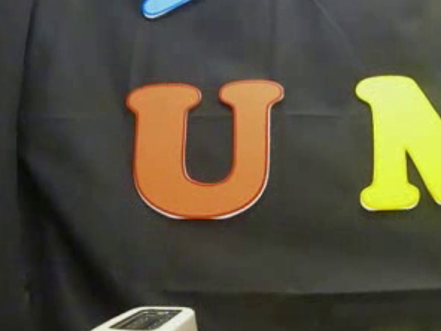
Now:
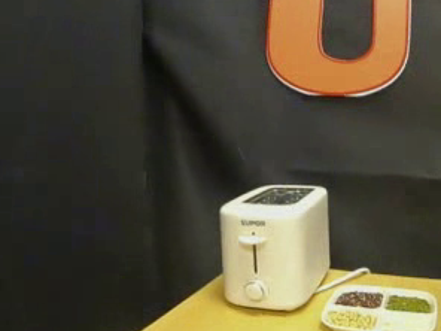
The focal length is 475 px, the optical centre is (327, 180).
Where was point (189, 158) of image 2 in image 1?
[68, 278]
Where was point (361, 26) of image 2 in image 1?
[222, 148]
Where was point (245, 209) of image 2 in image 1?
out of view
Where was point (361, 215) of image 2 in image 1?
[230, 330]
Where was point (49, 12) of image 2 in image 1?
out of view
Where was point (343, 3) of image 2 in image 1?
[205, 125]
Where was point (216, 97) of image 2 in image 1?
[88, 217]
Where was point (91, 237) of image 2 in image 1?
out of view
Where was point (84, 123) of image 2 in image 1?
out of view
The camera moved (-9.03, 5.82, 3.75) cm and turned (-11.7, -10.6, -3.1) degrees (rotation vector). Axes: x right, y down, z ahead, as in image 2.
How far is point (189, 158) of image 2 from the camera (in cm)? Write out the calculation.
Match in image 1: (68, 278)
Lens distortion: too large to triangulate
Depth by eye ≈ 91.8 cm
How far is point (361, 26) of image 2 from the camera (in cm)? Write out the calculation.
Match in image 1: (222, 148)
Lens distortion: too large to triangulate
Depth by eye ≈ 82.4 cm
